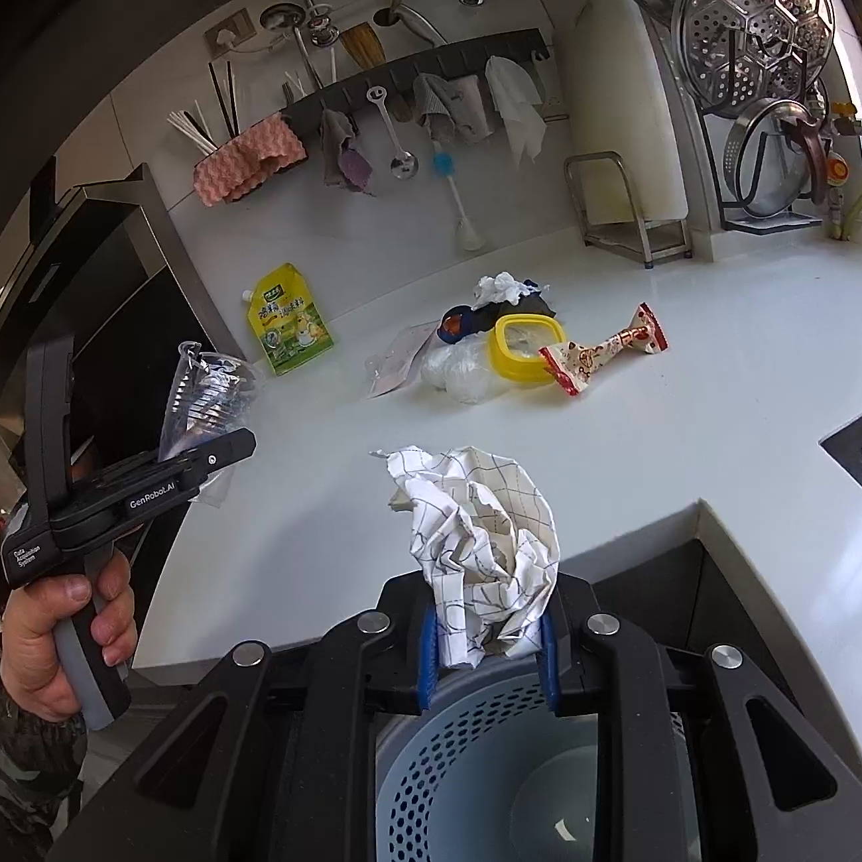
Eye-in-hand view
Explaining to a person looking back at the camera: is the yellow seasoning pouch on their right or left relative to the white tissue?
Answer: Right
If motion from the yellow seasoning pouch's position to the yellow lid's position continued one more equal step, would it end up to the left or right of the yellow lid?
Answer: Right
Suppose the picture is shown in a mirror. Does the red patterned wrapper then appear on the right?
Answer: No
